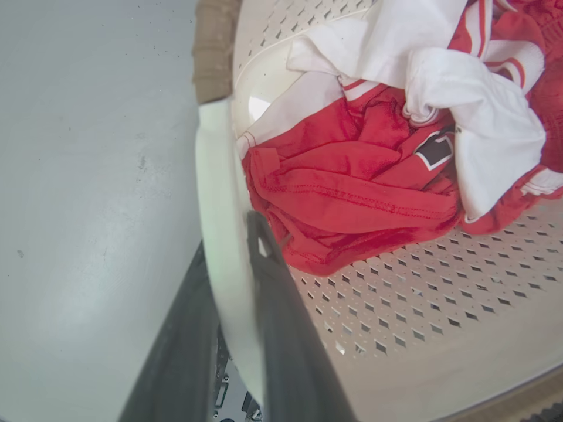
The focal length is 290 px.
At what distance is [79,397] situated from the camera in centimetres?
42.8

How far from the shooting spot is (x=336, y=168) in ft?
0.866

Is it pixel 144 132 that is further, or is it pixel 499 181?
pixel 144 132

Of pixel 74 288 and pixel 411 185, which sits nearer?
pixel 411 185

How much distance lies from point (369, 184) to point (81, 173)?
1.454 feet

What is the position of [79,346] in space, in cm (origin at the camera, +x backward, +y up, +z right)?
(-42.0, -21.6, -31.9)

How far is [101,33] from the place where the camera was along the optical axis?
39.7cm

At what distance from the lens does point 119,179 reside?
431 millimetres

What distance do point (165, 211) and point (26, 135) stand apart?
27.4cm

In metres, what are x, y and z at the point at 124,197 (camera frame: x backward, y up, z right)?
(-0.416, 0.021, -0.241)

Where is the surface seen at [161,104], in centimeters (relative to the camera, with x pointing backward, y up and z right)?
(-43.8, 17.3, -19.2)

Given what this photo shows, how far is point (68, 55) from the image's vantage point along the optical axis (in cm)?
39.3

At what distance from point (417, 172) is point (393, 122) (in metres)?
0.049

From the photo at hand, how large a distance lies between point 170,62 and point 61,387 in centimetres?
56.1

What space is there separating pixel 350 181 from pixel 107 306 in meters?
0.399

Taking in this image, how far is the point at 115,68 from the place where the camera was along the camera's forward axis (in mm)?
413

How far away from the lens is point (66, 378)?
0.425m

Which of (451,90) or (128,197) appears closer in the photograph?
(451,90)

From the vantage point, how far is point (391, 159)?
26.2 centimetres

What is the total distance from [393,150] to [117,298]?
41.8cm

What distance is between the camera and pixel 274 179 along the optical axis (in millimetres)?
268
